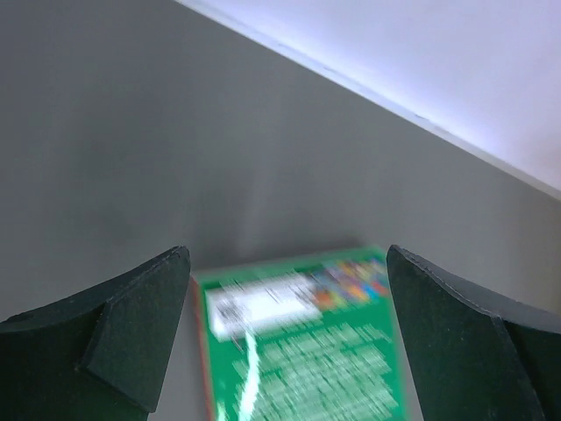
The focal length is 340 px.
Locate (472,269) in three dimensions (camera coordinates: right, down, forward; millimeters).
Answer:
(168, 52, 304)

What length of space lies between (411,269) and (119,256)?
157mm

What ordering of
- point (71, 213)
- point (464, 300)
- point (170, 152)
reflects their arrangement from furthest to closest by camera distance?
point (170, 152)
point (71, 213)
point (464, 300)

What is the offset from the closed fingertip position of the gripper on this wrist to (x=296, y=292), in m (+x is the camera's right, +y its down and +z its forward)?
(0.006, 0.031, 0.062)

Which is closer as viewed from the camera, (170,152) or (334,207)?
(170,152)

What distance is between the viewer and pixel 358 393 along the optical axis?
21.9 cm

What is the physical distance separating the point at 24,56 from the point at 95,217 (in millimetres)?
97

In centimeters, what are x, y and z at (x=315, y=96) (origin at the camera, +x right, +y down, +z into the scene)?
(2.3, -8.8, 26.2)

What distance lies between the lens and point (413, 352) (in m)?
0.118

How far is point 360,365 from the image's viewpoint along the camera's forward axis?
0.222 metres

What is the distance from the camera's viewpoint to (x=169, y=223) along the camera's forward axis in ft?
0.679

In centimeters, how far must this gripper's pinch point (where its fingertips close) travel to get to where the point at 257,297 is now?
6.3

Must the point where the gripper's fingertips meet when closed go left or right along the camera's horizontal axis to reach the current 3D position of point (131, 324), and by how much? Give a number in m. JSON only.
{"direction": "left", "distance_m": 0.044}

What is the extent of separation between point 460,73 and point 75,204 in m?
0.282

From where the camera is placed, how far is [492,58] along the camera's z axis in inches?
9.54

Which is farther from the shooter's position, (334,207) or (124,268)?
(334,207)

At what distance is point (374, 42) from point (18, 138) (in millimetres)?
238

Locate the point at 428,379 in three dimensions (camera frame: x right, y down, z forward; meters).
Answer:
(0.045, 0.052, 0.106)

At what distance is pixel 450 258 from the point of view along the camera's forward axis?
29.6cm

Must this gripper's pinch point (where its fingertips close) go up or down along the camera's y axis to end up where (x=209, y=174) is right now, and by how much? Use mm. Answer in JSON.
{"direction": "up", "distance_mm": 42}

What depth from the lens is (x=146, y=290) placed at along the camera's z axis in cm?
10.6

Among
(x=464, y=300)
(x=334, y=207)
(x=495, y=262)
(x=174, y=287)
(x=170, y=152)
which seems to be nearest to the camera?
(x=464, y=300)

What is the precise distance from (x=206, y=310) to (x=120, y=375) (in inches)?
3.97

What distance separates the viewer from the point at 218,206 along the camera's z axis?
220 mm

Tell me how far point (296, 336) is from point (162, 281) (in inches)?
4.48

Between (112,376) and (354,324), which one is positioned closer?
(112,376)

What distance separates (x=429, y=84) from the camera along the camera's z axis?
283 mm
